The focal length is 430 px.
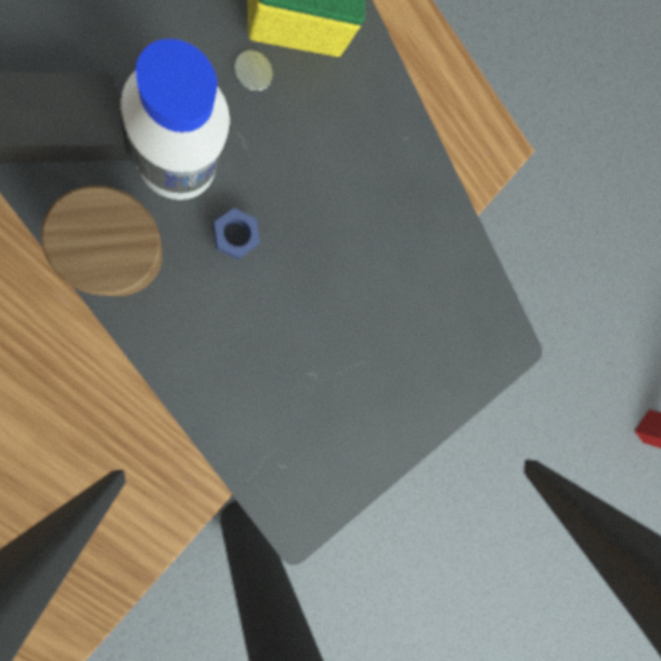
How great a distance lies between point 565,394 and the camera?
1214 millimetres

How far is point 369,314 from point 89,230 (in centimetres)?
18.1

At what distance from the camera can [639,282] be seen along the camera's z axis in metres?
1.283

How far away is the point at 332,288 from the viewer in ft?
0.981

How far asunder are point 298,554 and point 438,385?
159 mm

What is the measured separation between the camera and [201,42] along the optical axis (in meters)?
0.260

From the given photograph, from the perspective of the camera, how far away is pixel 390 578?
1.058m

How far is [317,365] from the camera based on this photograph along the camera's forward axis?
299 mm

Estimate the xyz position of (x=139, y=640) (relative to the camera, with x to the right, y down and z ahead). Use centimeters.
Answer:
(-39.1, 63.0, 86.3)

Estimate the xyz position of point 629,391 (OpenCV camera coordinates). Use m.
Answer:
(0.878, 0.179, 1.300)

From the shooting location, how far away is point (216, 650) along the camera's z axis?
920 mm

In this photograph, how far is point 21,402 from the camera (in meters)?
0.241

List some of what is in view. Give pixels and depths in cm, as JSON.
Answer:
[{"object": "cylinder", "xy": [102, 242], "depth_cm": 20.5}, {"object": "bottle", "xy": [174, 118], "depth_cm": 16.6}, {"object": "nut", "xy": [245, 224], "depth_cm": 26.8}, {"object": "coin", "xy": [253, 71], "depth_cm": 27.0}]

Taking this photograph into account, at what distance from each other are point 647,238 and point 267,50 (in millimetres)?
1391
